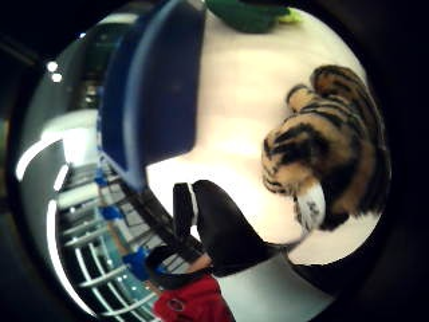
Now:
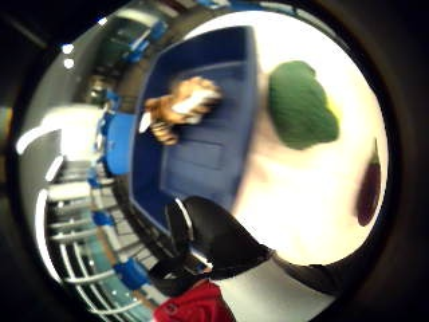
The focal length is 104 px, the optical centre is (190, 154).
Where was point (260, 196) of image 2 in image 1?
[235, 97]
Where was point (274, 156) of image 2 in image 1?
[234, 45]
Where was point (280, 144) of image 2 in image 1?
[237, 33]
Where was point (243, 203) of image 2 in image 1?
[213, 118]
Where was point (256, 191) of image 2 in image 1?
[226, 91]
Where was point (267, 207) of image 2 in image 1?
[252, 111]
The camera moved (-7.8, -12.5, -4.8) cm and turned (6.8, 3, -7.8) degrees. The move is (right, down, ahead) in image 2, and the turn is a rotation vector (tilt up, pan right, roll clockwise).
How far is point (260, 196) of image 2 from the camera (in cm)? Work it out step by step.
Same point in image 1: (235, 97)
Lens distortion: too large to triangulate
Depth by eye ≈ 16.3 cm
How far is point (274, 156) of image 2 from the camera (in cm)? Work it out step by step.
Same point in image 1: (234, 45)
Lens distortion: too large to triangulate
Depth by eye ≈ 15.3 cm
